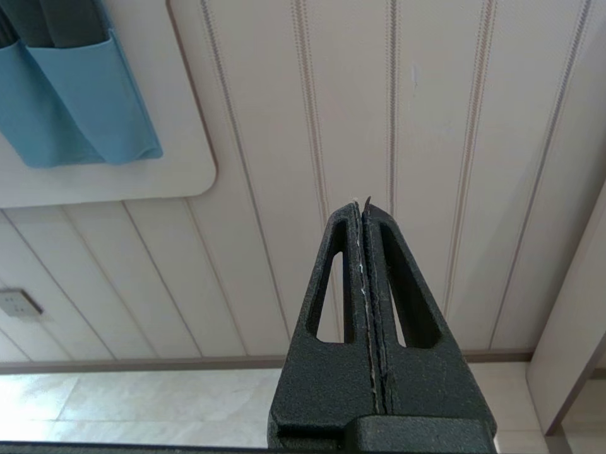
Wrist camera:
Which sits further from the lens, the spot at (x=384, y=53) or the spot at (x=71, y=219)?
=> spot at (x=71, y=219)
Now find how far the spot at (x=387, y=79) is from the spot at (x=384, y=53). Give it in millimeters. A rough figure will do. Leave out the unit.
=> 37
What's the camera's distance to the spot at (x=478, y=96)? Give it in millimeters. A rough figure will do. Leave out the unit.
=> 602
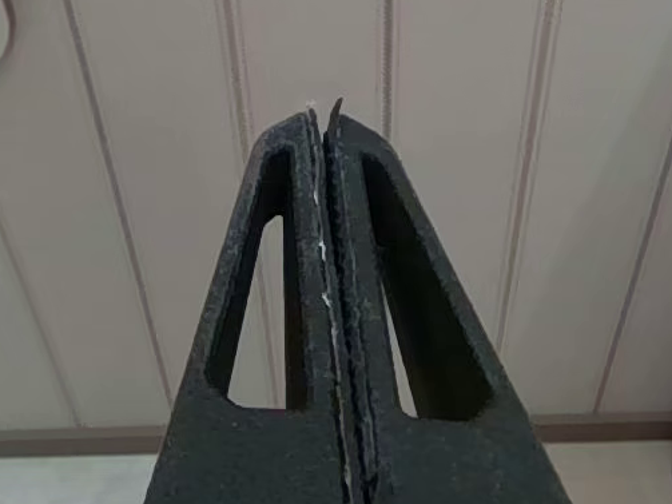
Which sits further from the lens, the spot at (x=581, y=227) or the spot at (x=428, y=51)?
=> spot at (x=581, y=227)
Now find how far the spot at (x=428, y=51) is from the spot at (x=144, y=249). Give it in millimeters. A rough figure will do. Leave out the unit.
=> 337
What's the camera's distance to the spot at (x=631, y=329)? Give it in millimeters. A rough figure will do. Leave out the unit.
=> 996
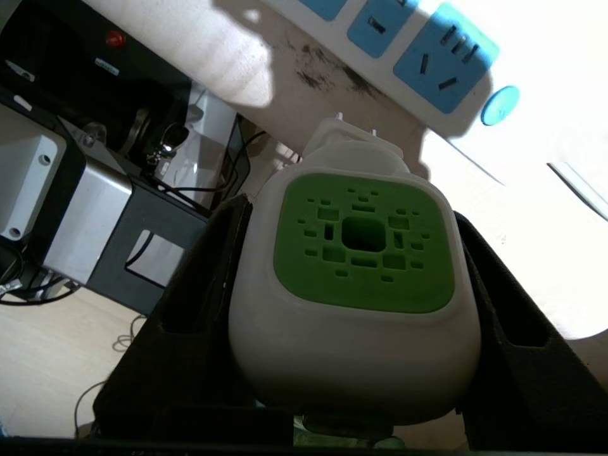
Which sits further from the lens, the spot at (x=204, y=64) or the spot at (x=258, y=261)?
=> spot at (x=204, y=64)
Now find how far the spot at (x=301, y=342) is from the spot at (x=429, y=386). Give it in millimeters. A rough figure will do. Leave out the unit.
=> 24
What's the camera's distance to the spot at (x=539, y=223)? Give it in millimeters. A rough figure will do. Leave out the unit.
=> 254
